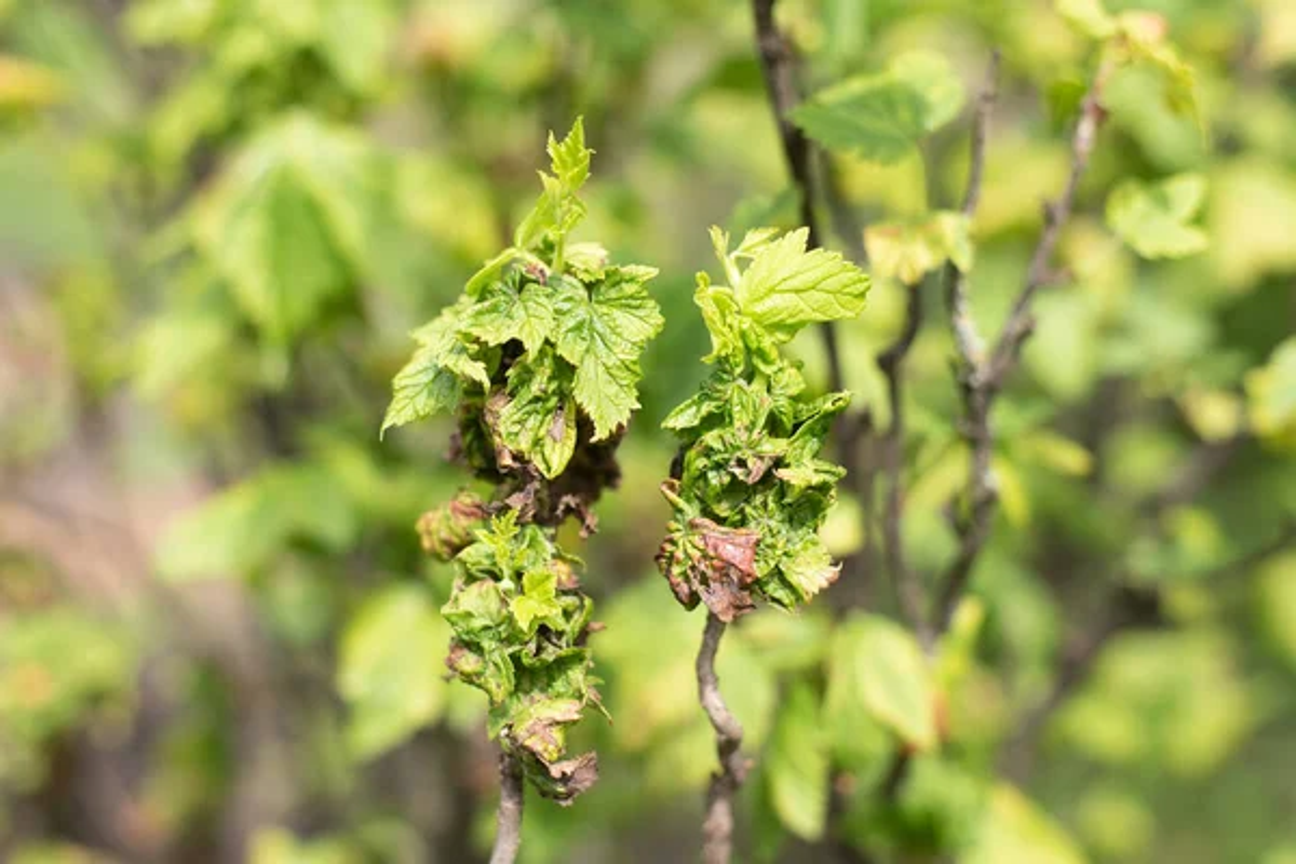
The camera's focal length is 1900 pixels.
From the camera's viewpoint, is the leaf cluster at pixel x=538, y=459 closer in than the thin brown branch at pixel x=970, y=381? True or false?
true
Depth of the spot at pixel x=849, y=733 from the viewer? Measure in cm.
approximately 55.4 cm
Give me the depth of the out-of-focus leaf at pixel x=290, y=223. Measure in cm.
approximately 62.4 cm
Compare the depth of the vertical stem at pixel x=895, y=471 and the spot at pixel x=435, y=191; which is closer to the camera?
the vertical stem at pixel x=895, y=471
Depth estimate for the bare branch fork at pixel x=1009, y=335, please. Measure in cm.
approximately 51.1 cm
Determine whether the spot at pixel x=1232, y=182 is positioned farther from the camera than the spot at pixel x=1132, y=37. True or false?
true
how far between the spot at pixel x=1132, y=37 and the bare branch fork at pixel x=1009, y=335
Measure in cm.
approximately 8.5 cm
